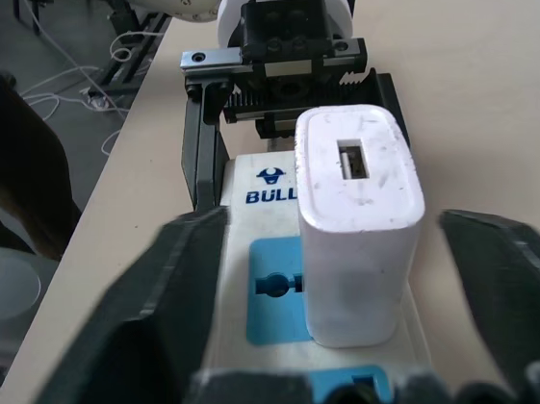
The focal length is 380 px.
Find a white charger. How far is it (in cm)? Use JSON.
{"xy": [358, 216], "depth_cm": 7.4}
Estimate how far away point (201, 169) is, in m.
0.136
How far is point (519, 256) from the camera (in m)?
0.070
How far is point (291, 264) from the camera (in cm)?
11.1
